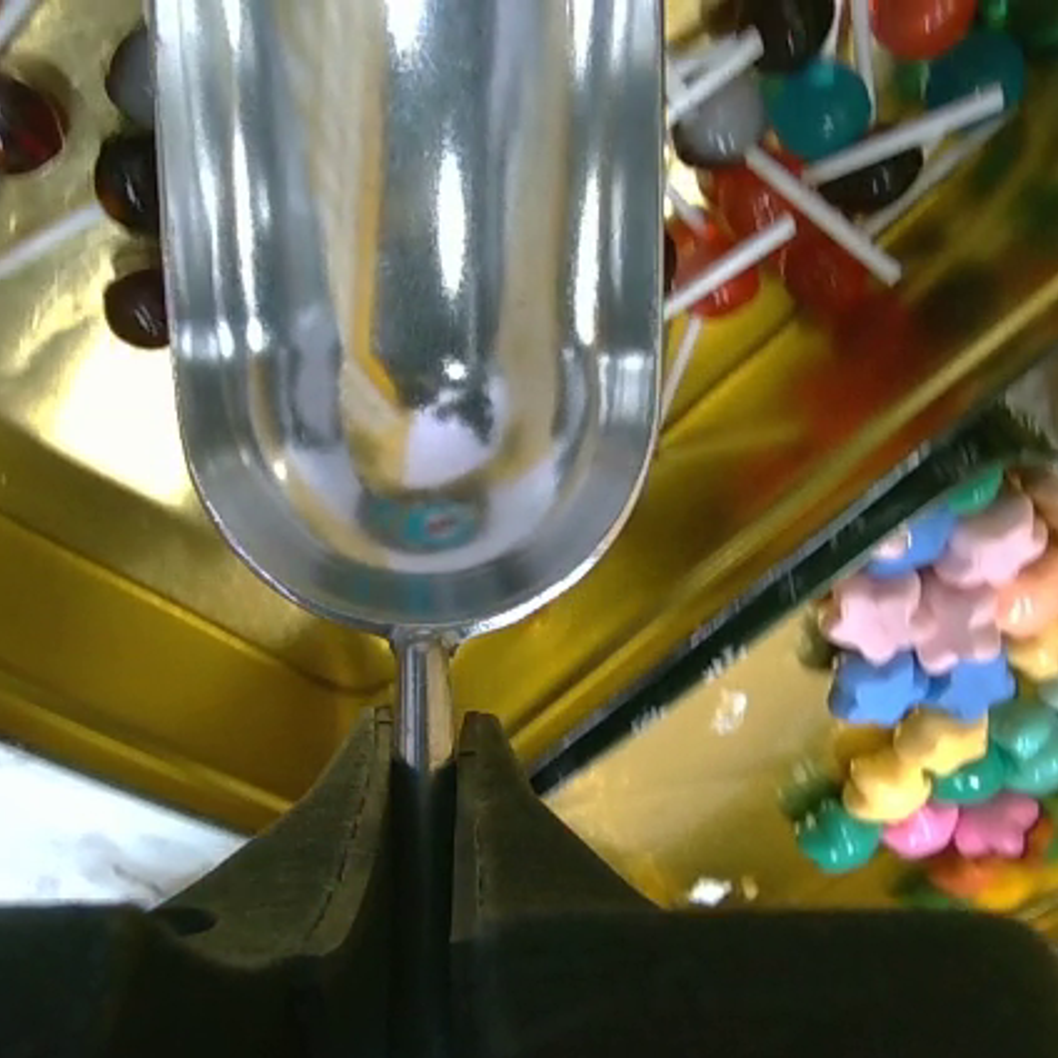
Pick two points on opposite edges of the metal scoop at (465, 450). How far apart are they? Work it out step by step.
Actual size ~ 5.4 cm
Edge pixels: (185, 450), (650, 450)
Size in the image = 650 - 185 = 465 px
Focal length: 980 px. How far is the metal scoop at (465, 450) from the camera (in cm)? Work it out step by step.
Depth = focal length * actual size / size in the image = 980 * 5.4 / 465 = 11.4 cm
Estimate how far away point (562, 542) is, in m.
0.115
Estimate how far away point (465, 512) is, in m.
0.115
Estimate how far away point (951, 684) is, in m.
0.229
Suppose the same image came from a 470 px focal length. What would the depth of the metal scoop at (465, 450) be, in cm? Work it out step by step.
Depth = focal length * actual size / size in the image = 470 * 5.4 / 465 = 5.5 cm
